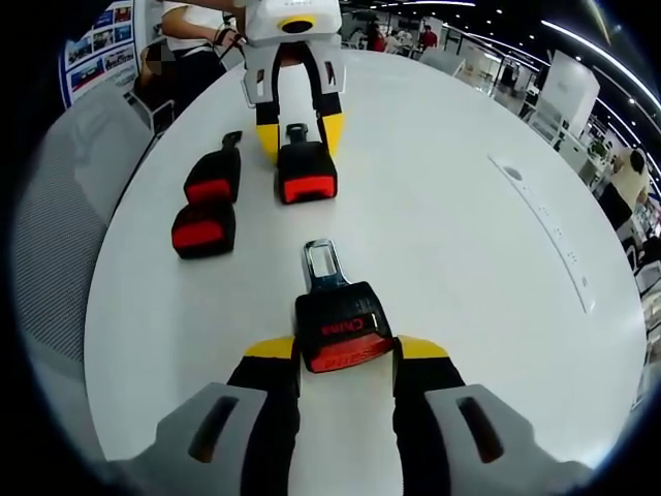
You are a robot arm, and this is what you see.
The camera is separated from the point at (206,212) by 14.7 centimetres.
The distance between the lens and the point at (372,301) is 12.5 centimetres.
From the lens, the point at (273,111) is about 17.1 centimetres away.
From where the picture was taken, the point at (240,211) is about 18.7 centimetres away.
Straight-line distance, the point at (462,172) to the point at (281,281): 26.8 centimetres.
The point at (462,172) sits 25.4 centimetres from the camera.
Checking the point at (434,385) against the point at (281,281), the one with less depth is the point at (434,385).
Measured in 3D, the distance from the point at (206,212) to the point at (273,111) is 11.1 centimetres.
